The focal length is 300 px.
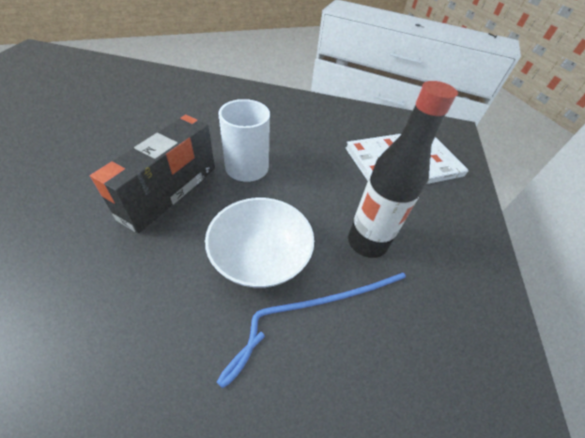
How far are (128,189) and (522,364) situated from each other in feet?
1.665

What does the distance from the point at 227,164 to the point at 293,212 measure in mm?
151

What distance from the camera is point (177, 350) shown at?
33.0 cm

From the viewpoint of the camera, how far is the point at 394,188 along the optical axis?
0.325 meters

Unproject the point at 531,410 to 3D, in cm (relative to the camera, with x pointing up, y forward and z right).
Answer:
(-20.2, 32.1, 25.1)

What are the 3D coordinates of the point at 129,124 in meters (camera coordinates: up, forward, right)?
(0.180, 0.575, -0.310)

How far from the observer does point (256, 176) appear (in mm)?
502

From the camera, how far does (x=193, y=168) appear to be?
1.521 ft

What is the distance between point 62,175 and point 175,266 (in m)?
0.262

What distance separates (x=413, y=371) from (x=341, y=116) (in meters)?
0.500

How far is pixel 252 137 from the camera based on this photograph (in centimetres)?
43.9

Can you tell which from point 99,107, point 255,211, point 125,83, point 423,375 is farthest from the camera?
point 125,83

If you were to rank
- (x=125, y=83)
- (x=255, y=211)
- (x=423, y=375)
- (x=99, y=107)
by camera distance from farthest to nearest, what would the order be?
(x=125, y=83)
(x=99, y=107)
(x=255, y=211)
(x=423, y=375)

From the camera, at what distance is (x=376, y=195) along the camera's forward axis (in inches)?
13.66

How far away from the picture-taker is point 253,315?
36.1 centimetres

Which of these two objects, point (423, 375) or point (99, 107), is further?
point (99, 107)

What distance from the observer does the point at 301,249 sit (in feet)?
1.319

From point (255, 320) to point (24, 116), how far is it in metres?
0.590

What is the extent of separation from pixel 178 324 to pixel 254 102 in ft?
1.085

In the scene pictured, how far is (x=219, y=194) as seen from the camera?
0.479m

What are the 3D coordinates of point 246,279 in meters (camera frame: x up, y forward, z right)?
(-0.075, 0.375, -0.057)

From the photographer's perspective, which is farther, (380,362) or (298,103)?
(298,103)

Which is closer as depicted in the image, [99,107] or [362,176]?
[362,176]
